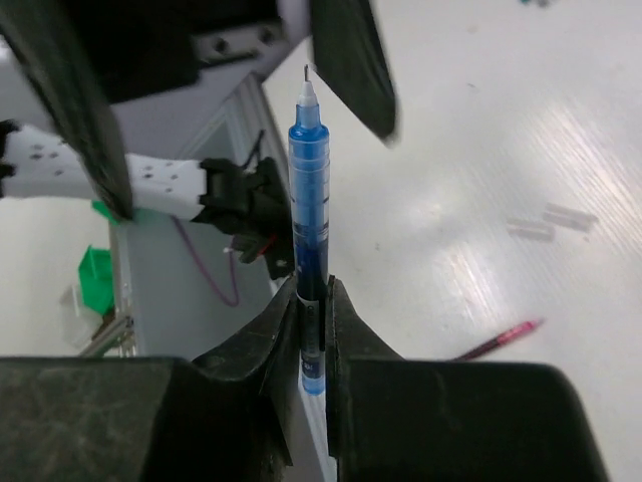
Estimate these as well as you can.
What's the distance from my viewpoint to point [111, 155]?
106 mm

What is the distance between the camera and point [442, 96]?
473 mm

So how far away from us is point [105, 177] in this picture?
98 mm

